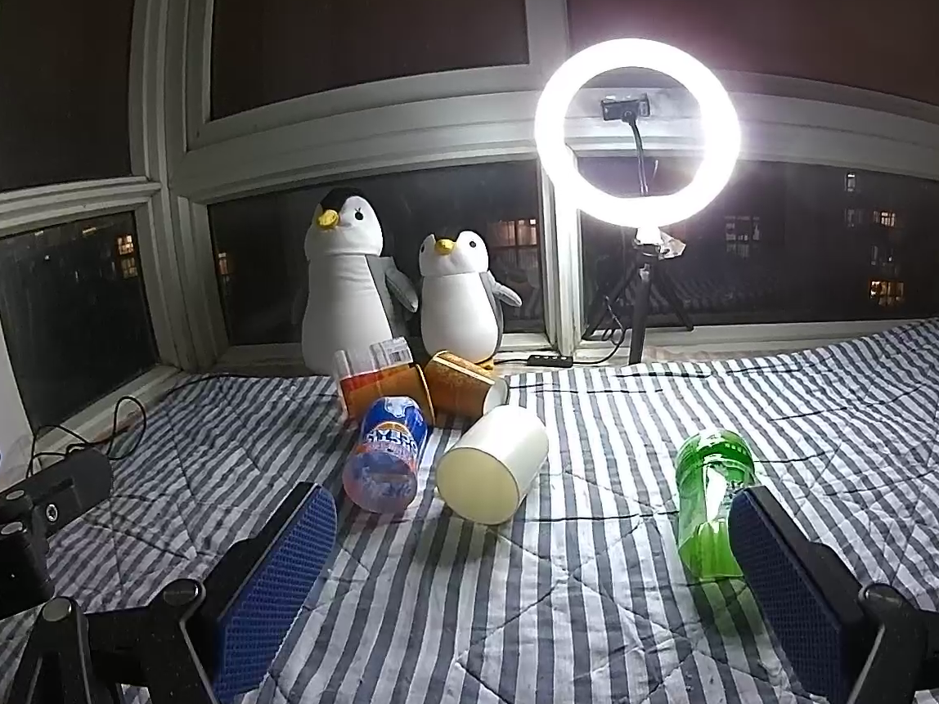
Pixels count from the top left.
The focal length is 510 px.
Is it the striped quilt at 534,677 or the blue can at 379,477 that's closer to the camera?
the striped quilt
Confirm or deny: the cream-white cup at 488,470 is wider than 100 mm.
nope
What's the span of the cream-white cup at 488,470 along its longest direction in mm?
~108 mm
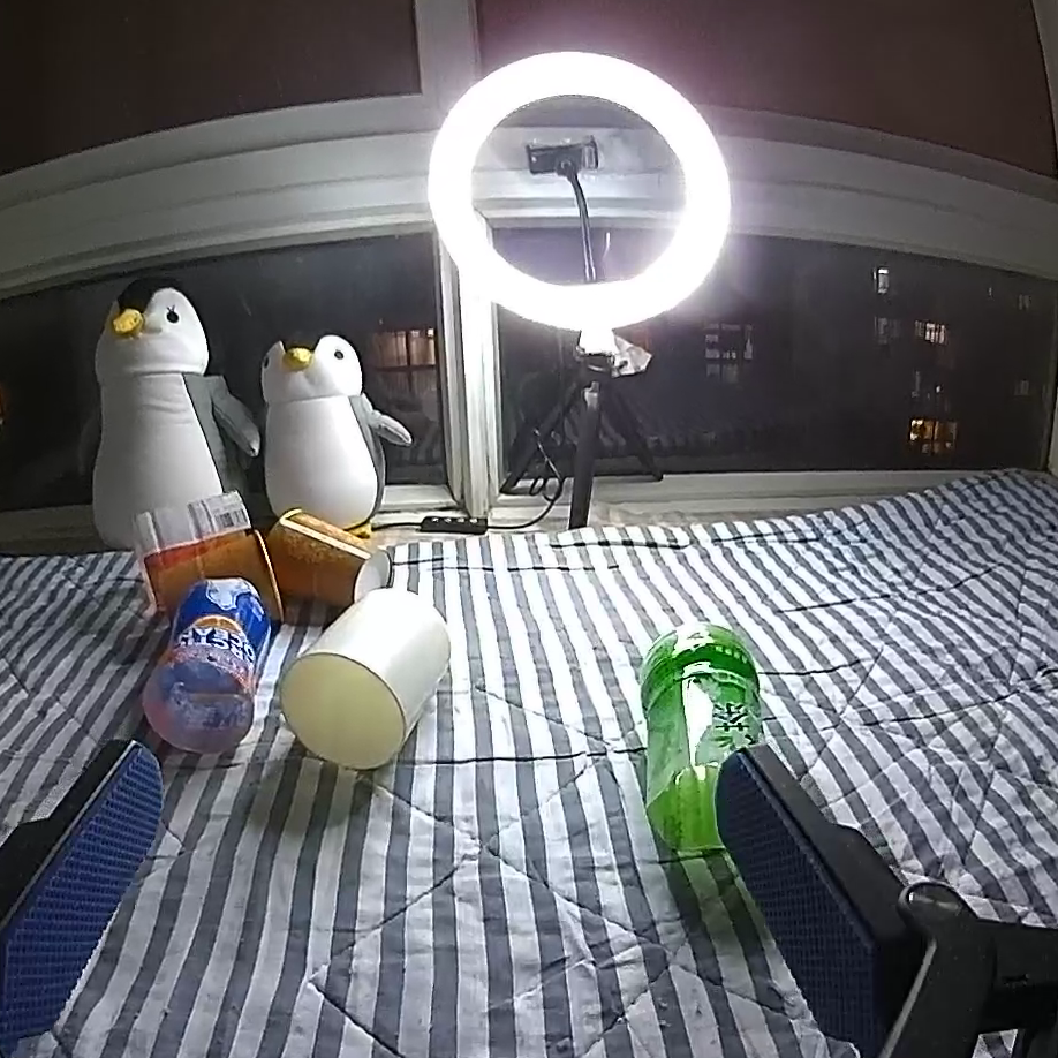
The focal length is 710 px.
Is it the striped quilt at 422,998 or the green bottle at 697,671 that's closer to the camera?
the striped quilt
